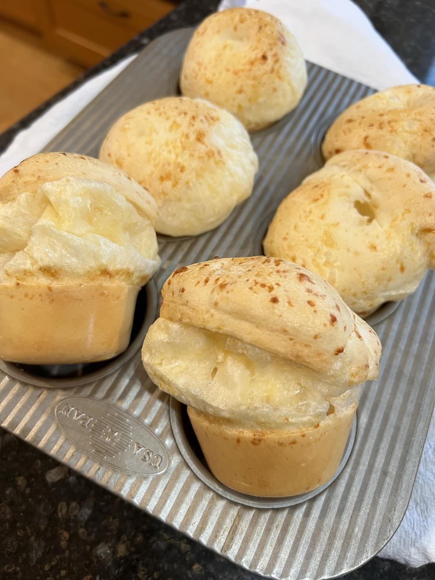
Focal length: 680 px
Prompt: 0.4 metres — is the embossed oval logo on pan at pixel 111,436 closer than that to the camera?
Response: yes

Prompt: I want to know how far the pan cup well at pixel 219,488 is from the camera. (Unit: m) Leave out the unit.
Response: 0.261

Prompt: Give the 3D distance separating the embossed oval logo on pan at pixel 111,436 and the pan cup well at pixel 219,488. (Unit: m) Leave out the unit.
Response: 0.047

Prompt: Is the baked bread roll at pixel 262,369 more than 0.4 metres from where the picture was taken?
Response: no

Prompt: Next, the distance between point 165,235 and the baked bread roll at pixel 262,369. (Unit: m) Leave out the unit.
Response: 0.108

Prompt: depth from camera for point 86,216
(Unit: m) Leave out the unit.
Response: 0.262

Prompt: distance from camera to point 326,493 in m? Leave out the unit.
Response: 0.261

